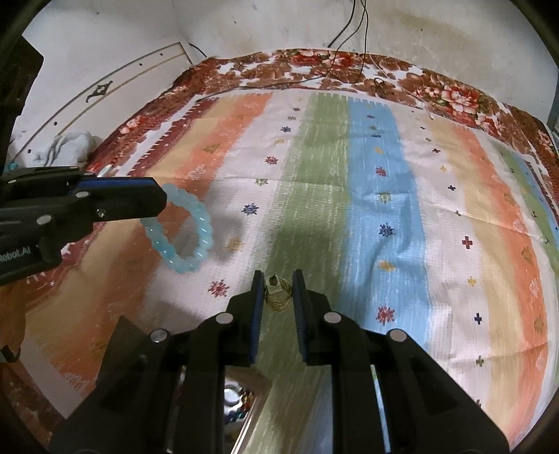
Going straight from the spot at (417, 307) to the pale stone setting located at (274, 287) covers 0.178 metres.
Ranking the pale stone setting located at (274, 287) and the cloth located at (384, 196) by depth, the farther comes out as the cloth.
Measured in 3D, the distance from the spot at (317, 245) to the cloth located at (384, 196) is 0.133 metres.
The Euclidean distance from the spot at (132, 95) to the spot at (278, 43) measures 0.719 metres.
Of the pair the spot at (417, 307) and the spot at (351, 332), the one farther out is the spot at (417, 307).
